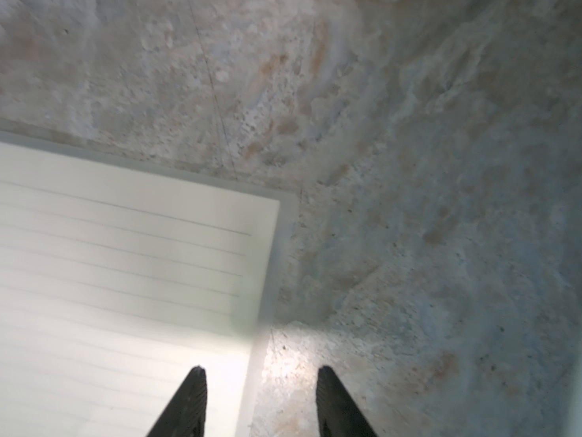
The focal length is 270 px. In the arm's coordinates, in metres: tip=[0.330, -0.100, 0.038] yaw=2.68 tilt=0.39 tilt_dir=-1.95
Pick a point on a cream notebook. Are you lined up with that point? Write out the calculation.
Cream notebook: pixel (50, 271)
Going straight down, the gripper lands at: (263, 334)
Offset right in the picture ≈ -0.099 m
Offset up in the picture ≈ 0.028 m
Picture right, in the arm's axes = (cos(yaw), sin(yaw)) = (cos(2.68), sin(2.68)) = (-0.895, 0.445)
Picture up, in the arm's axes = (-sin(yaw), cos(yaw)) = (-0.445, -0.895)
Move = offset right · picture right + offset up · picture up = -0.099 · (-0.895, 0.445) + 0.028 · (-0.445, -0.895) = (0.076, -0.069) m
New position = tip + move = (0.330, -0.100) + (0.076, -0.069) = (0.406, -0.169) m
Distance to move = √(0.076² + (-0.069)²) = 0.103 m
Lined up (within 0.02 m)? 0.103 ≥ 0.02, so no
